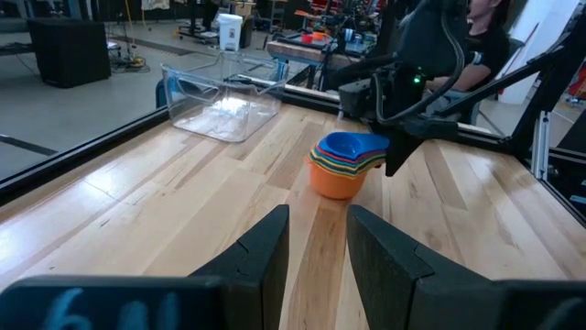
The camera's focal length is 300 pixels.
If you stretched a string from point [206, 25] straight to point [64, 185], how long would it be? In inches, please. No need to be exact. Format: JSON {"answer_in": 213}
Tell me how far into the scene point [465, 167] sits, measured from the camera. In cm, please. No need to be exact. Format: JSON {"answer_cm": 60}
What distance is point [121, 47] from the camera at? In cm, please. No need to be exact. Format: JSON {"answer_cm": 397}
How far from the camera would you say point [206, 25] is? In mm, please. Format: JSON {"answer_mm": 5022}
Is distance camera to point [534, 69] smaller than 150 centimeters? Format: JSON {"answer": true}
